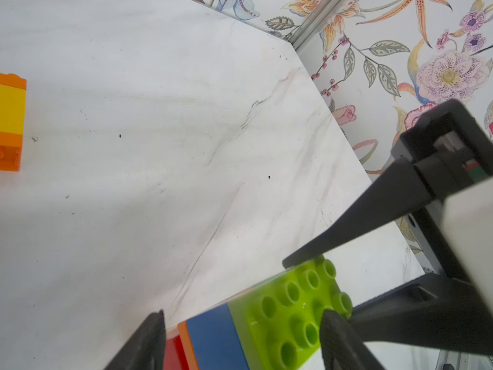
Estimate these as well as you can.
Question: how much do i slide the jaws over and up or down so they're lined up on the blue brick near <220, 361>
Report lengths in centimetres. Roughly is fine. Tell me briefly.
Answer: Approximately 1 centimeter left and 2 centimeters down.

